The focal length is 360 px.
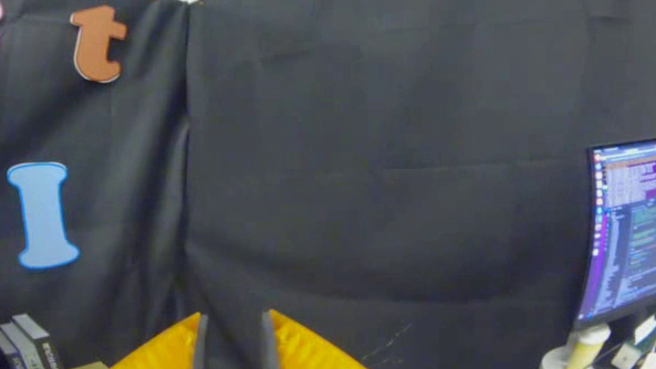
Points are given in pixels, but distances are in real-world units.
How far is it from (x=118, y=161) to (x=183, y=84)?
1.258 feet

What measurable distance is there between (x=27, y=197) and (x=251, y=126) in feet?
2.063

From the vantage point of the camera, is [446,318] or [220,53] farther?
[220,53]

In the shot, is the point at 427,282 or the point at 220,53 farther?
the point at 220,53

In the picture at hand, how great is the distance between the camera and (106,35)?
85.5 centimetres

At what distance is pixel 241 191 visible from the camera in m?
0.916

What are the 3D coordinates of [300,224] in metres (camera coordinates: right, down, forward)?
(-0.063, 0.109, 0.839)

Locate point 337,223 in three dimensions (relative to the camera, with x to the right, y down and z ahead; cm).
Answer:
(2.5, 10.0, 80.3)

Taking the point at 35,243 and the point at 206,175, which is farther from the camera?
the point at 206,175

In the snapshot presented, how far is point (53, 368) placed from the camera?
43.1 cm

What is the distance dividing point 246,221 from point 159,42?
0.770m

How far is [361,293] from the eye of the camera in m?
0.772

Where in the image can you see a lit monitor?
[653, 221]

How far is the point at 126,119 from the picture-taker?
0.896m

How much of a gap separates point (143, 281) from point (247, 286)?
0.310 metres

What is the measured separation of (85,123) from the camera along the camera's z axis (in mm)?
788

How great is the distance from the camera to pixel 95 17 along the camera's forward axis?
0.820 m

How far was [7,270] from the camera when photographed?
551 mm
